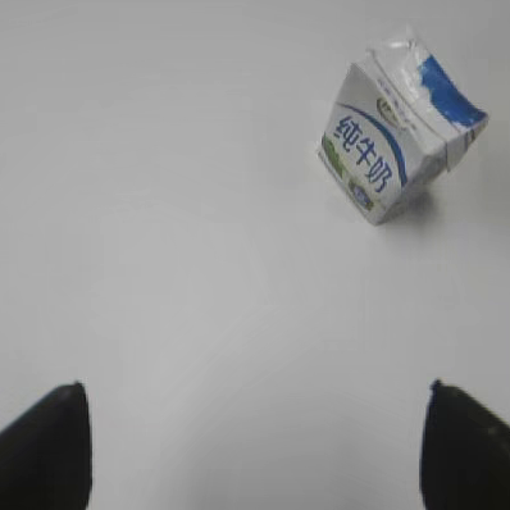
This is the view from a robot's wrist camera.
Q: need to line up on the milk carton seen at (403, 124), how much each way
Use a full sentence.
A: Aiming the tool tip at the milk carton seen at (403, 124) without moving forward requires 73 millimeters to the right and 29 millimeters up.
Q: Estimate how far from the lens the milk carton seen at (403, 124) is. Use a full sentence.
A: From the lens, the milk carton seen at (403, 124) is about 309 millimeters away.
